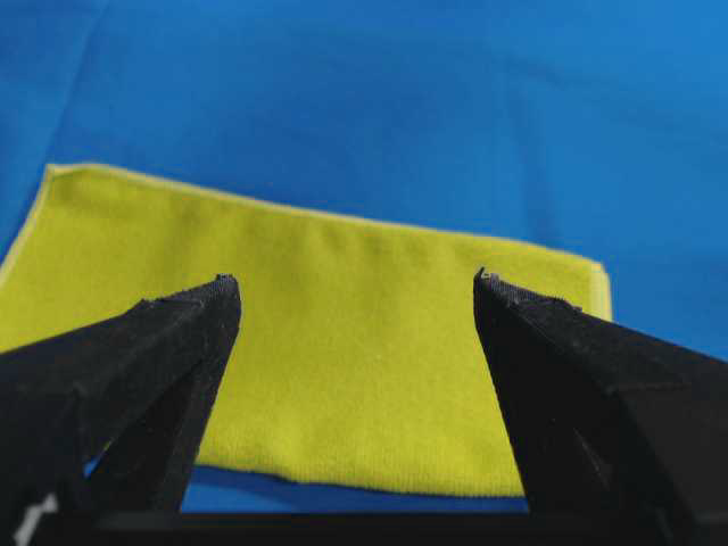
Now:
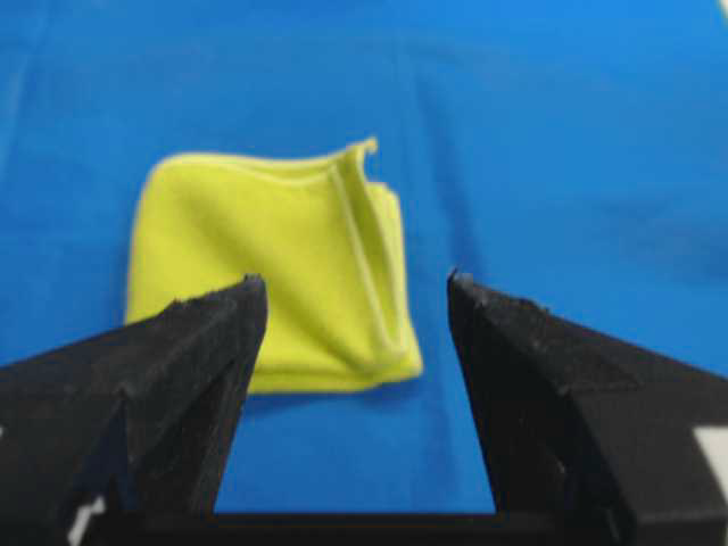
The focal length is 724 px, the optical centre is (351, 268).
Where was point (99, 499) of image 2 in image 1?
on the gripper
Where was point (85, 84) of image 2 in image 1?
[147, 63]
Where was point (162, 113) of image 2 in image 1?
[227, 104]
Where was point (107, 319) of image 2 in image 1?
hidden
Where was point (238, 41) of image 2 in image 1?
[317, 35]
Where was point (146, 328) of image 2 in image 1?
on the gripper
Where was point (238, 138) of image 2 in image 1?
[308, 142]
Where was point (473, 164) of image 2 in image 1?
[568, 202]
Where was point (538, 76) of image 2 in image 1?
[645, 111]
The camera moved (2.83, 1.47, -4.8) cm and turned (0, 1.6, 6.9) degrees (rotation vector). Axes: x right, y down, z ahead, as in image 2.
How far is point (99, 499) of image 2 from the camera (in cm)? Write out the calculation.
Match in image 1: it moves with the camera, so can't triangulate
Depth by eye ≈ 8.8 cm
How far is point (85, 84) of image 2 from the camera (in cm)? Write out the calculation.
Match in image 1: (147, 63)
Lens distortion: small
Without the rotation = (147, 63) rotated by (0, -1.6, -6.9) degrees = (102, 89)
Shift in x = 102 - 85 = 17 px
Pixels from centre = 102 - 351 = -249 px
Depth = (focal length × move right - pixels from centre × move ahead) / shift = (724 × 2.83 - (-249) × (-4.8)) / 17 = (2048.92 - 1195.2) / 17 = 853.72 / 17 = 50.2 cm
